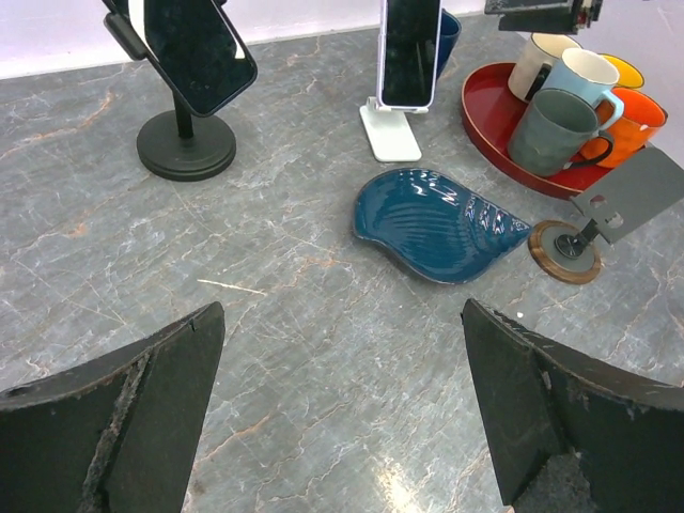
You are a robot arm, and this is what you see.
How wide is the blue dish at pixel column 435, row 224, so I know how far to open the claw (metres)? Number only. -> 0.167
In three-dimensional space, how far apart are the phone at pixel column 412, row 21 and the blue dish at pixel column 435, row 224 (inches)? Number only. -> 9.6
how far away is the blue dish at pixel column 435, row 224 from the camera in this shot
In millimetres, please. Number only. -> 496
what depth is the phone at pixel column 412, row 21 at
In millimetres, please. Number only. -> 494
